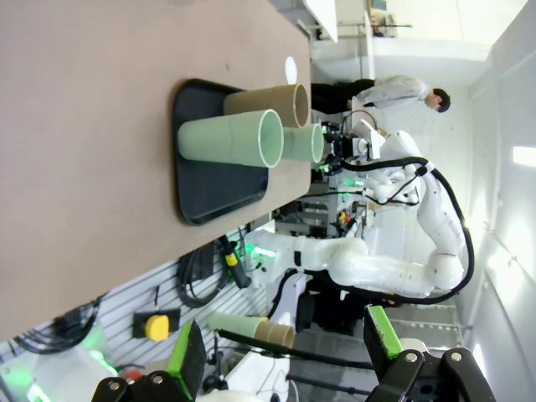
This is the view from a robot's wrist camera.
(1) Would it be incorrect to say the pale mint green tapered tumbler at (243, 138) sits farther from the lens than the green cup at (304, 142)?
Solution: Yes
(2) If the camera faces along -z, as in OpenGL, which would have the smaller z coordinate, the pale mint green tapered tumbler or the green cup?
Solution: The green cup
